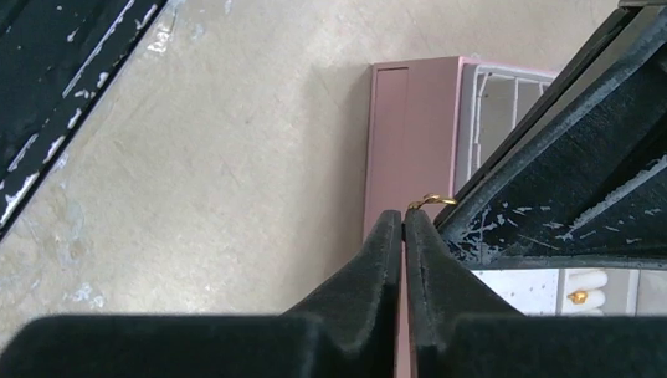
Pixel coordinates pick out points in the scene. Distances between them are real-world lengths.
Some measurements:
Input: How far is the point at (136, 341) away from the point at (493, 169)? Reply in plain English.
Output: That's roughly 11.0 centimetres.
Input: If I drew a straight line from the point at (641, 23) to the point at (560, 202), how long would it be? Reply in plain English.
Output: 4.6 centimetres or so.
Input: what is distance between the point at (389, 179) and the point at (239, 47)
Reply in plain English.
Output: Approximately 10.8 centimetres.
Input: How far back from the lens is the point at (239, 47)? Reply in plain English.
Output: Around 28.3 centimetres.
Input: camera to the point at (560, 202) distance pls
Reply in plain English.
Output: Depth: 12.7 centimetres.
Input: For my depth test, please say which of the point at (285, 224) and the point at (493, 169) is the farther object. Reply in plain English.
Output: The point at (285, 224) is further away.
Input: Determine whether the point at (641, 23) is positioned at a distance of less than 5 centimetres from the camera.
Output: No.
Input: What's the distance from my viewpoint to the point at (389, 179)? Reply in plain English.
Output: About 30.8 centimetres.
